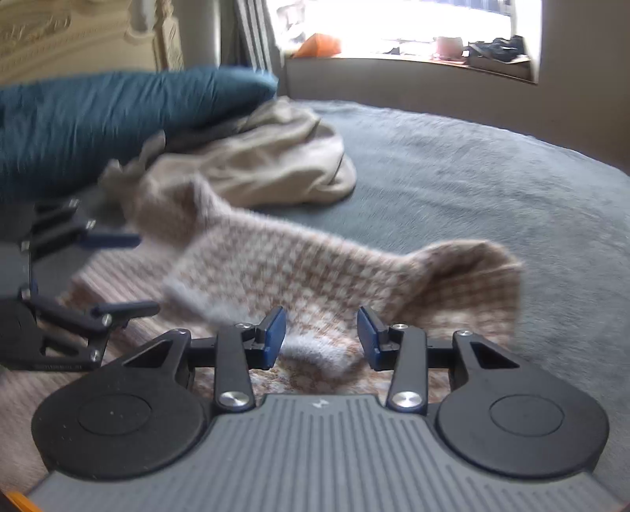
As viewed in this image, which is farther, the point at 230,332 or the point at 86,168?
the point at 86,168

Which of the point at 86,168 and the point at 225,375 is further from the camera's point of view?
the point at 86,168

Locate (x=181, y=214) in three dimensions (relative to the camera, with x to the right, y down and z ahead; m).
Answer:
(-0.187, -0.053, 0.359)

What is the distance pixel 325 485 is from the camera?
42 millimetres

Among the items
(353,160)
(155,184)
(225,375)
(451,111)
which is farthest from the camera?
(451,111)

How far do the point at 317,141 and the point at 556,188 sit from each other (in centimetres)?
51.9

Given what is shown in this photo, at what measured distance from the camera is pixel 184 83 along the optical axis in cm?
78.1

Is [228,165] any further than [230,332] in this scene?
Yes

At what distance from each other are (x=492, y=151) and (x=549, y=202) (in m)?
0.26

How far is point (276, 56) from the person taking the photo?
5.304 ft

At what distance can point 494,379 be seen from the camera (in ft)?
0.21

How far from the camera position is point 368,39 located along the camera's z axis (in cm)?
181.6

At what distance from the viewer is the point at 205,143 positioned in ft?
2.13

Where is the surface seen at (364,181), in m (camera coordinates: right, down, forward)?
(0.073, -0.125, 0.500)

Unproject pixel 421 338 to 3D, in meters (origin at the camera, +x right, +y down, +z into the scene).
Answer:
(0.035, 0.031, 0.099)

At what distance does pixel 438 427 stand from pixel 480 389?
1.7 cm

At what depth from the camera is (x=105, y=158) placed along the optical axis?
629mm

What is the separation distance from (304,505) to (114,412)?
0.161 ft

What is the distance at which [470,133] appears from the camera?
2.372 ft

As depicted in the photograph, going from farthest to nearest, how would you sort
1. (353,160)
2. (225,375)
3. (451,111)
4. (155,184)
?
(451,111) > (353,160) > (155,184) > (225,375)

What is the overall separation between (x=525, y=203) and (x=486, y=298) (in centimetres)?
32.0

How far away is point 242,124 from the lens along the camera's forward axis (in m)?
0.70

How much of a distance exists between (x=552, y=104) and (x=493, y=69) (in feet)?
1.31
